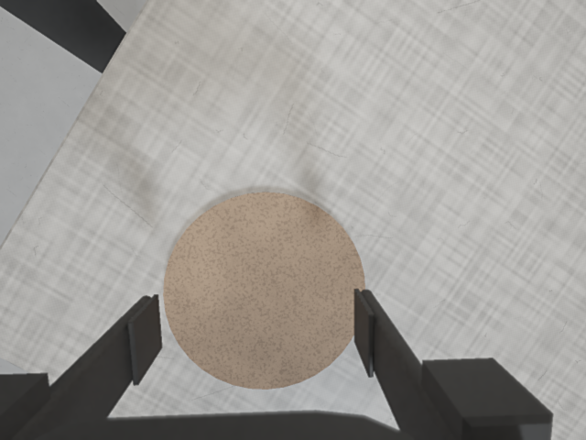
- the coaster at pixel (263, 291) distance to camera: 18.8 cm
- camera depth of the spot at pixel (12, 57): 100.4 cm
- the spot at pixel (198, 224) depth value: 18.2 cm
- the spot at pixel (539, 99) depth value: 19.3 cm
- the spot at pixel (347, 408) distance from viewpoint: 20.2 cm
